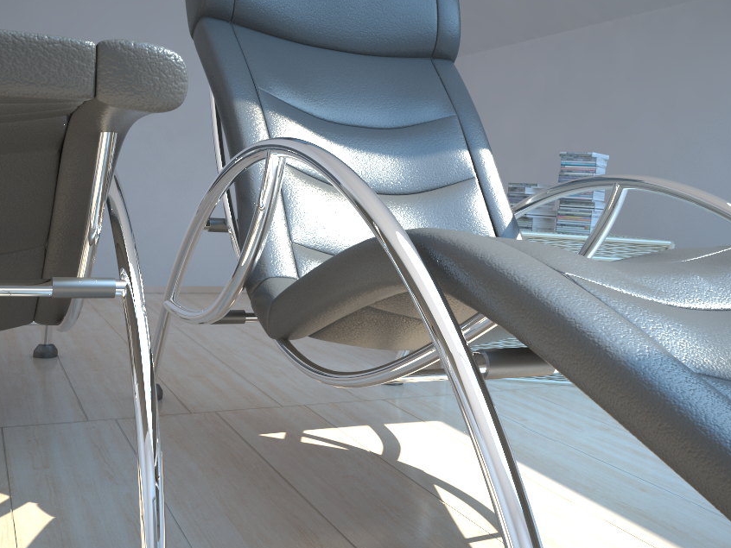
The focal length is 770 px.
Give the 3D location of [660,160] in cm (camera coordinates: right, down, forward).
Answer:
(129, -50, 331)

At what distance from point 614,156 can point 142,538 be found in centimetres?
305

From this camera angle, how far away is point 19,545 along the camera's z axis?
1.23 metres

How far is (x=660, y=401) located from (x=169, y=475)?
1.18 m

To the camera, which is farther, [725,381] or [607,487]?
[607,487]

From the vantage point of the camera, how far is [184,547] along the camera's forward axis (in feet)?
4.10

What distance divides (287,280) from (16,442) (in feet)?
2.50

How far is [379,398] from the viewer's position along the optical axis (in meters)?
2.26

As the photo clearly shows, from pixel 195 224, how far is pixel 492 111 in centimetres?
308

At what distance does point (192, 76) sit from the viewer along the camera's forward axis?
13.7 feet

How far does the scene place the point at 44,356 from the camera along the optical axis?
252cm

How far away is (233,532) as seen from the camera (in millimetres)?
1317

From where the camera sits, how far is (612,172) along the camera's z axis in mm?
3568

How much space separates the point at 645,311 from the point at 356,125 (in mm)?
1202

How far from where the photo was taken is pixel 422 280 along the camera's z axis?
82 cm

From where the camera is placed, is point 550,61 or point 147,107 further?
point 550,61

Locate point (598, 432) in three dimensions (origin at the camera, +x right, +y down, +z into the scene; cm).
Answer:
(63, 43, 203)

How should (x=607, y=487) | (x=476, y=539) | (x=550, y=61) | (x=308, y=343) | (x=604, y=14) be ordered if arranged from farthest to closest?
1. (x=550, y=61)
2. (x=604, y=14)
3. (x=308, y=343)
4. (x=607, y=487)
5. (x=476, y=539)

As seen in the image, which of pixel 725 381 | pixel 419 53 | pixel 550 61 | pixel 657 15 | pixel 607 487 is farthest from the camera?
pixel 550 61

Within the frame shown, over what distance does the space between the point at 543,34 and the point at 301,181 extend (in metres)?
2.81

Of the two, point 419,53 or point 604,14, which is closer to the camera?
point 419,53

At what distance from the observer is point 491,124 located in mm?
4431

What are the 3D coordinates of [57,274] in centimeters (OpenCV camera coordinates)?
(-56, 0, 142)
